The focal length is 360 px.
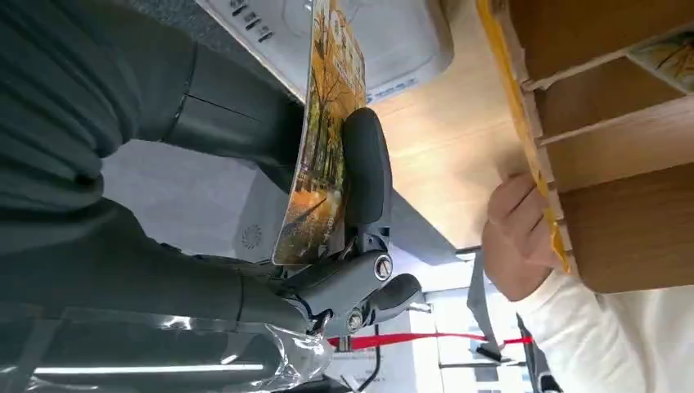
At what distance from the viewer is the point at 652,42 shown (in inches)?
4.23

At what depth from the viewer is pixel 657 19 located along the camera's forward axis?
108 millimetres

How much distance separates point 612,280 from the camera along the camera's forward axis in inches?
7.41

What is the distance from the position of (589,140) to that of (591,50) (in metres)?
0.090

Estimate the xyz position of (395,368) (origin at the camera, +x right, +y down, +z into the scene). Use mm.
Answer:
(656, 2317, 4808)

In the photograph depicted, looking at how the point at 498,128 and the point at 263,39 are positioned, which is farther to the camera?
the point at 498,128

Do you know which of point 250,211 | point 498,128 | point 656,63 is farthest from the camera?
point 250,211

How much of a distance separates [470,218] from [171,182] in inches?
63.95

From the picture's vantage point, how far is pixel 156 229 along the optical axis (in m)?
2.198

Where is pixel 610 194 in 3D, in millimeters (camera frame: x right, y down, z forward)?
(153, -3, 204)

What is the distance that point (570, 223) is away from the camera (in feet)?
0.687

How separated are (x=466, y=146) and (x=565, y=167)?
11.4 centimetres

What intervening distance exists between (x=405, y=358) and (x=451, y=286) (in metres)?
1.333

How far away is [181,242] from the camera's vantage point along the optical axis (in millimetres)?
2436

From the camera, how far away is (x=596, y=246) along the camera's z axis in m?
0.198

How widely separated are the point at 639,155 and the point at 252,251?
115.1 cm

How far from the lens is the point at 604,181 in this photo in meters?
0.206

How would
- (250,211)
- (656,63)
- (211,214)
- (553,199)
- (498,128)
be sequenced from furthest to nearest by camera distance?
(211,214) > (250,211) > (498,128) > (553,199) > (656,63)

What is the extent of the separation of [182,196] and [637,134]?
1.957 m

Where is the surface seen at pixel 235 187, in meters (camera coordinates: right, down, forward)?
(-0.586, -0.058, 1.848)

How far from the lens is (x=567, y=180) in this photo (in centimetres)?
21.0

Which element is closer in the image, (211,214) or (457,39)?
(457,39)

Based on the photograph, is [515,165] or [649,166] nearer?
[649,166]
